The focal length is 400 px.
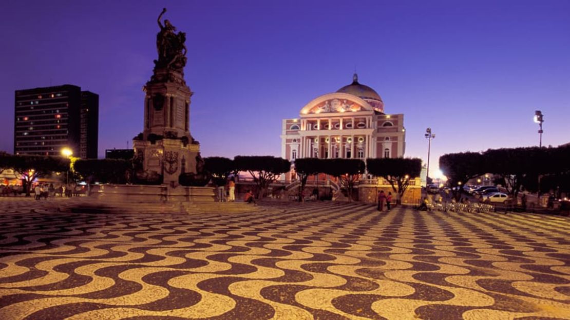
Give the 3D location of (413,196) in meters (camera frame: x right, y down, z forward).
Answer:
(17.39, 4.89, 53.94)

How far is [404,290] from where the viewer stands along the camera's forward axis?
5293 mm

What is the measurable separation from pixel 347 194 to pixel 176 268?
1868 inches

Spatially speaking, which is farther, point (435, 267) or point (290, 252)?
point (290, 252)

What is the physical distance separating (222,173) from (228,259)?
4534 centimetres

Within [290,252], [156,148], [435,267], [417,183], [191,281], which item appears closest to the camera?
[191,281]

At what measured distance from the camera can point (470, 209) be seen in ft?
99.9

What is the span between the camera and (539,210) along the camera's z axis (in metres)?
31.7

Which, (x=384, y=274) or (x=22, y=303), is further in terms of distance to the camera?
(x=384, y=274)

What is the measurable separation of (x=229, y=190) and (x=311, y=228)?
39.7 feet

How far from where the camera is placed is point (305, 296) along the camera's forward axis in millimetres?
4875

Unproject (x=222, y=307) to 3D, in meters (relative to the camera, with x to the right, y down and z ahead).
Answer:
(-0.68, 1.61, 4.36)

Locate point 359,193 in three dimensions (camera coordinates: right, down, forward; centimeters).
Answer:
(1070, 485, 5753)

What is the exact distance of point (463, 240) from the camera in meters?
11.7

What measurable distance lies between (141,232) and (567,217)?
27.8 metres

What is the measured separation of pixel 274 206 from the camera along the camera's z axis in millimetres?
30922

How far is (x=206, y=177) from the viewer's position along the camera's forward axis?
22719 millimetres

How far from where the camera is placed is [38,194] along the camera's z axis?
3191cm

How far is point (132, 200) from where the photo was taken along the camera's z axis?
2006cm

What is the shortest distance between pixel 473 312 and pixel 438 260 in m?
3.50

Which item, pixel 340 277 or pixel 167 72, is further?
pixel 167 72

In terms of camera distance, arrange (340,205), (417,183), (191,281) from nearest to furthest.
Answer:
(191,281)
(340,205)
(417,183)

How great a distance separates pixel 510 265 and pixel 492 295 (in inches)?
110
